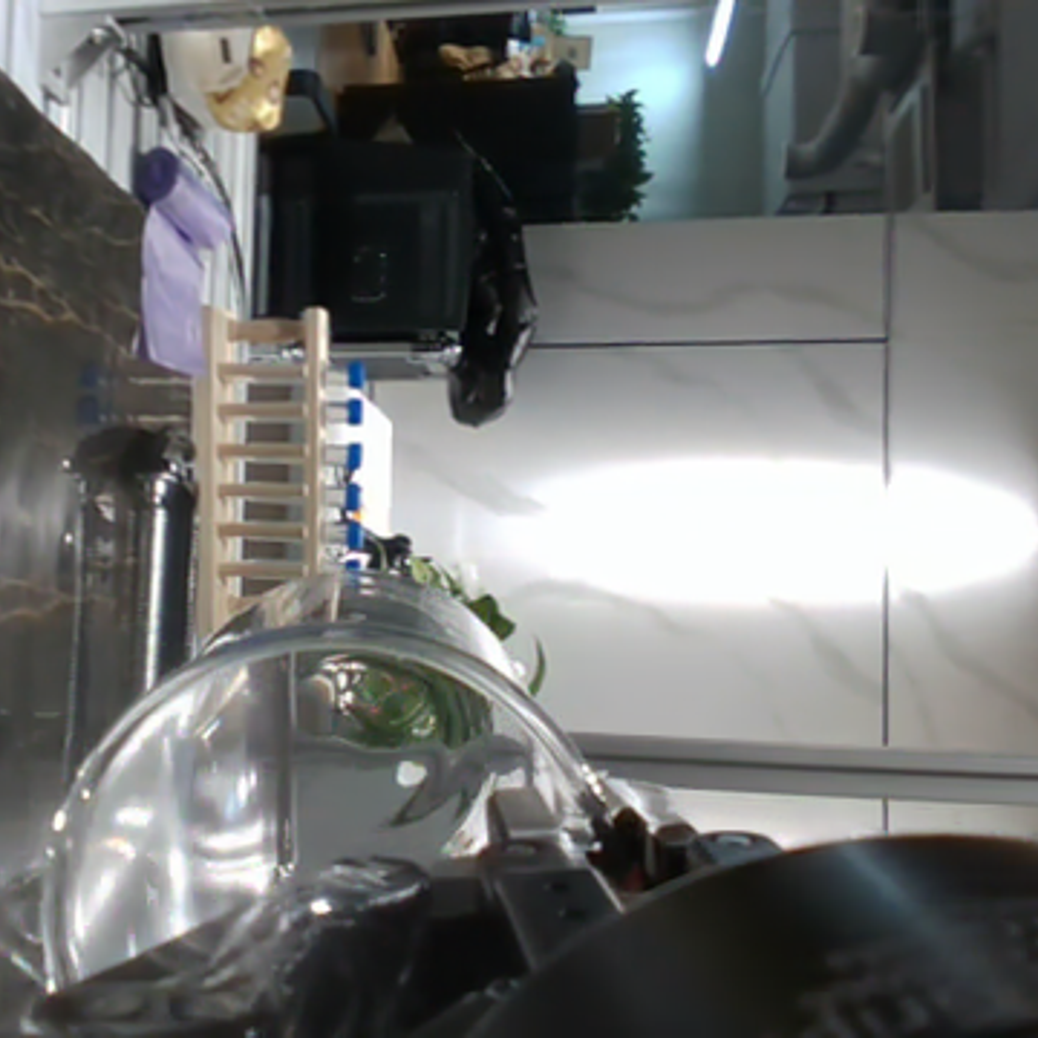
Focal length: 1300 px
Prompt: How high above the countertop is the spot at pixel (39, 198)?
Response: About 0.0 inches.

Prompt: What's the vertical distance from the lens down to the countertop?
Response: About 10.3 inches.

